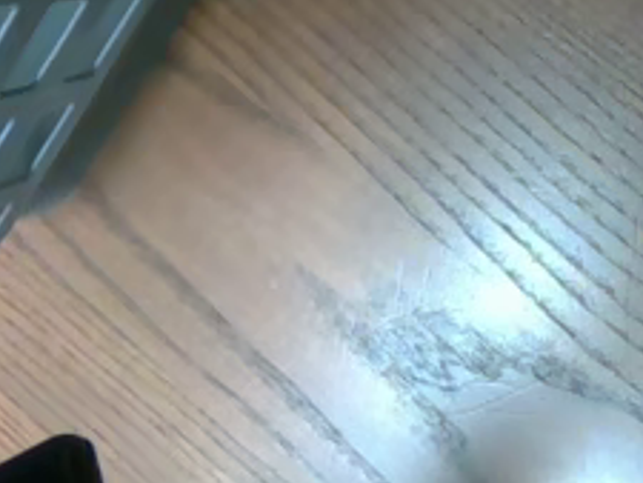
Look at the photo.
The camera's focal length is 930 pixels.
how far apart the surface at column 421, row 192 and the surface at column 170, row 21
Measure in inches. Roughly 3.5 in in a straight line.
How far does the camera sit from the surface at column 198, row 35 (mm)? Close to 298 mm.
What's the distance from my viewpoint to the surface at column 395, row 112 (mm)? Roughly 273 mm from the viewpoint.
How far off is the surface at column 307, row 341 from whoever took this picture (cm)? About 30.4 cm.
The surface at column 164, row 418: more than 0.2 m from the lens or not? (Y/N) Y
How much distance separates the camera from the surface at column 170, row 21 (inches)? About 11.3 in from the camera.
